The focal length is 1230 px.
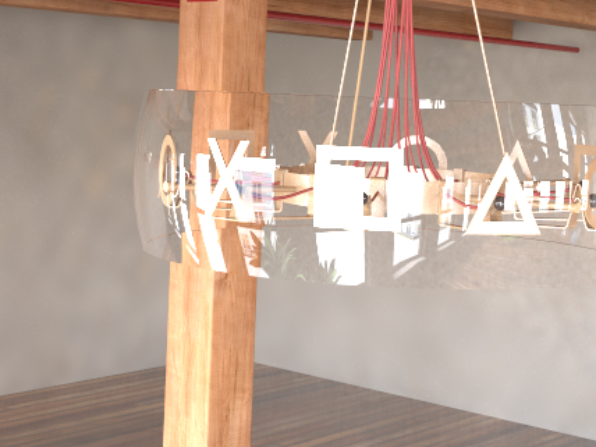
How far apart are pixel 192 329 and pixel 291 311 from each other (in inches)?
242

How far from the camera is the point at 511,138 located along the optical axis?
1.55 metres

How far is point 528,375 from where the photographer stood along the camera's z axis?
1015 cm

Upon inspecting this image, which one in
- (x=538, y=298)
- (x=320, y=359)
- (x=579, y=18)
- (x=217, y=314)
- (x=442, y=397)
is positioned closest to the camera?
(x=217, y=314)

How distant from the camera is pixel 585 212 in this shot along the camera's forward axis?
1605mm

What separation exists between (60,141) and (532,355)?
14.3 ft

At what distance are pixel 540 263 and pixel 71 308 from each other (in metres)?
9.70

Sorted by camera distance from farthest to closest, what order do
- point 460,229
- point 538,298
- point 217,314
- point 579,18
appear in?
point 538,298 → point 579,18 → point 217,314 → point 460,229

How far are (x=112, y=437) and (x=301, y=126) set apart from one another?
8.12 meters

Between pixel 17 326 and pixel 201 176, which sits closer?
pixel 201 176

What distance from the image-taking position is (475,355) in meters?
10.5

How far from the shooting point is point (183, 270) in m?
5.74

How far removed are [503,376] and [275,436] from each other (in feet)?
6.67

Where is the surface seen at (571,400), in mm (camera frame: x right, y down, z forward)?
(2160, 1384, 9907)

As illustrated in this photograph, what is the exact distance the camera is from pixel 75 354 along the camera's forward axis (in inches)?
436

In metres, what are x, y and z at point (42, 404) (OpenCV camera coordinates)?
(-2.08, 1.46, 10.28)

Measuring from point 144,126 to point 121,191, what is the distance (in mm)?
9579

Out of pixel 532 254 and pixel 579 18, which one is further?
pixel 579 18

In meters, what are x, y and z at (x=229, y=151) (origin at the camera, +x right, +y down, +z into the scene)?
(-0.09, -0.09, 1.61)

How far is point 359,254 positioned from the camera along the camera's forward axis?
5.10 ft

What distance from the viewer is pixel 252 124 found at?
1.59 m

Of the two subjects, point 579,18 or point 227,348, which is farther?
point 579,18

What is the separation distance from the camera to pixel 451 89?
10.5 metres
